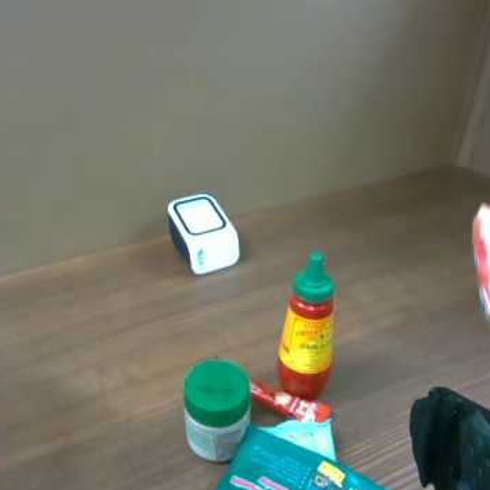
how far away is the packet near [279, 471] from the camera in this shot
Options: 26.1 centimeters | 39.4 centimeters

39.4 centimeters

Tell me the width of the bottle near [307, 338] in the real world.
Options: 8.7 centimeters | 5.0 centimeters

5.0 centimeters

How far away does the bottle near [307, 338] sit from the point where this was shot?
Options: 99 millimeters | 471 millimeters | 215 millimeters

471 millimeters

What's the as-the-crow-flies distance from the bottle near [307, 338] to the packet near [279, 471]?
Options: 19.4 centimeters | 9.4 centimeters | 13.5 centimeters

13.5 centimeters

